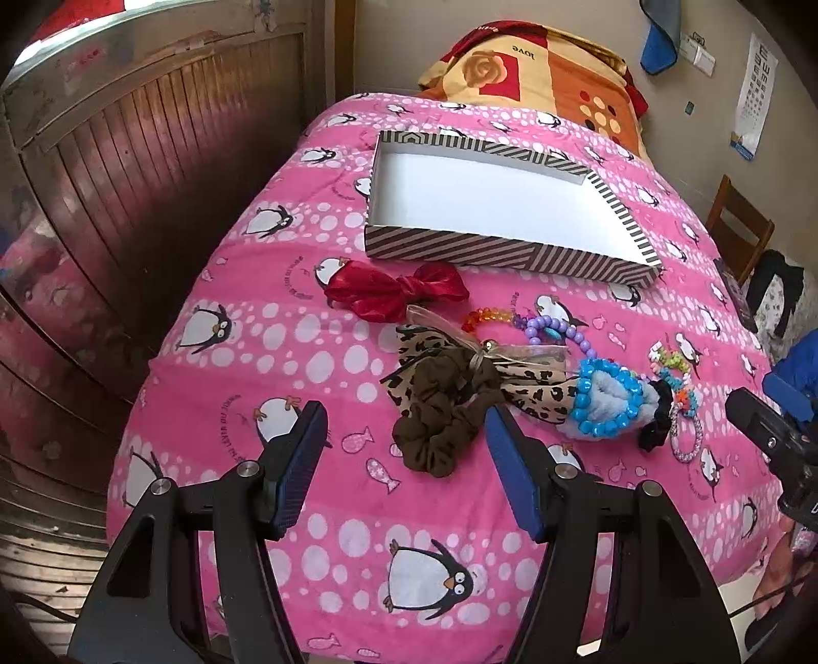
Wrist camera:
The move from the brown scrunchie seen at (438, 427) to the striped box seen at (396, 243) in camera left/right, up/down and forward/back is 2.7 centimetres left, 13.0 centimetres up and 7.5 centimetres forward.
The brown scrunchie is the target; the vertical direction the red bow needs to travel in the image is down.
